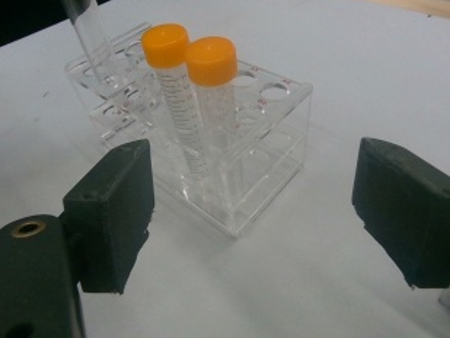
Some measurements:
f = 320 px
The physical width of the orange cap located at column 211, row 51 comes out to 20 mm.
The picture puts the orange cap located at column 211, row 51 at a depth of 125 mm.
